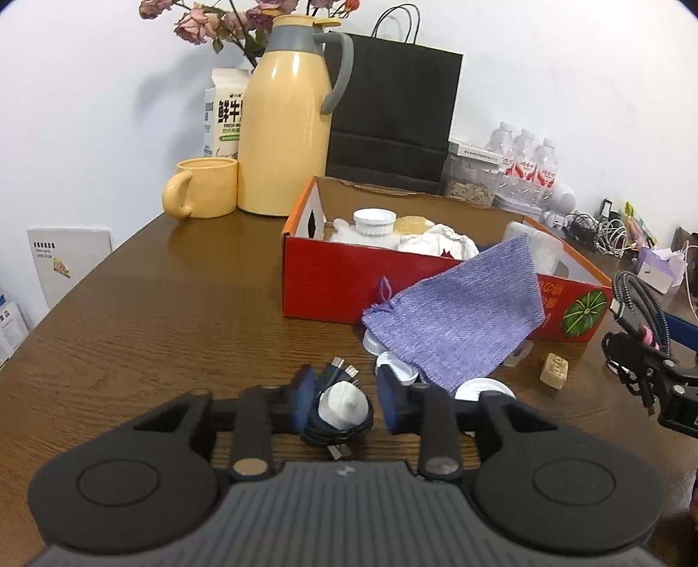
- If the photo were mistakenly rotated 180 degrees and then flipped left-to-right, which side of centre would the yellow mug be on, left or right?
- left
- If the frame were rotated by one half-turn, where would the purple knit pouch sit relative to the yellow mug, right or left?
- left
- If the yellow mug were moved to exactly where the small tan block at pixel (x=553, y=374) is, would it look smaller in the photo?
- no
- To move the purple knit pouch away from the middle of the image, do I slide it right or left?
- right
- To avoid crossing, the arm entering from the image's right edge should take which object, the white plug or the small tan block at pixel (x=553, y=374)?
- the small tan block
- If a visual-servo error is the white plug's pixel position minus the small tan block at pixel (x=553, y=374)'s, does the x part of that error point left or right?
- left
